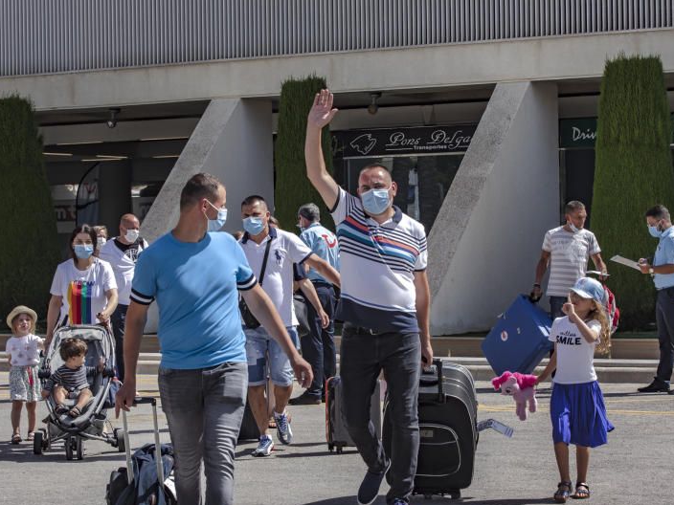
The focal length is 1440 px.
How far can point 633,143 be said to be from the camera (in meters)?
21.2

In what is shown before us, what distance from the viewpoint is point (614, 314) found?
12.8 metres

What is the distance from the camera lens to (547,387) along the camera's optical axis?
52.3 ft

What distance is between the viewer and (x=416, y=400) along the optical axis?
322 inches

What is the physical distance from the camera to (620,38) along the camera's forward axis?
21.9m

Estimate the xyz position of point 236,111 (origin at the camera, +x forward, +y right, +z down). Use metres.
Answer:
(24.70, -1.71, -2.41)

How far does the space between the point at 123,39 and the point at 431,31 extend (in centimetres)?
599

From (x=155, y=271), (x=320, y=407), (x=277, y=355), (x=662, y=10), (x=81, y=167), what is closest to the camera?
(x=155, y=271)

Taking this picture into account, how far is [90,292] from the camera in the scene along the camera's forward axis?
40.2 ft

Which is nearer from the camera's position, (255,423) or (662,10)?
(255,423)

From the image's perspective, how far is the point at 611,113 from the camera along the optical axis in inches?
840

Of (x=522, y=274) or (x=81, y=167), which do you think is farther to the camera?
(x=81, y=167)

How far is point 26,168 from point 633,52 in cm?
1072

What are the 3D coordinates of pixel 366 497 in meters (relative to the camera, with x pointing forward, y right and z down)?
(8.33, 0.17, 1.42)

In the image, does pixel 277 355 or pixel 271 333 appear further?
pixel 277 355

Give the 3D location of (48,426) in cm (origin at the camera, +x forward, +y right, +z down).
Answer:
(1135, -228, 137)

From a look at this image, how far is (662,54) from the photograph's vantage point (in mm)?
21718

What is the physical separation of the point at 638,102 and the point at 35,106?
36.7ft

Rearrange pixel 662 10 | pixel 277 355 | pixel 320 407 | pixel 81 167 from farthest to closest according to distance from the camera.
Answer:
pixel 81 167
pixel 662 10
pixel 320 407
pixel 277 355

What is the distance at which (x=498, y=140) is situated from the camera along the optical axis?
2183 cm

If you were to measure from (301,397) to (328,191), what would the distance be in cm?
710

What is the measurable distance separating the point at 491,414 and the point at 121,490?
650cm

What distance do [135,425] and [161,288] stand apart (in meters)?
6.31
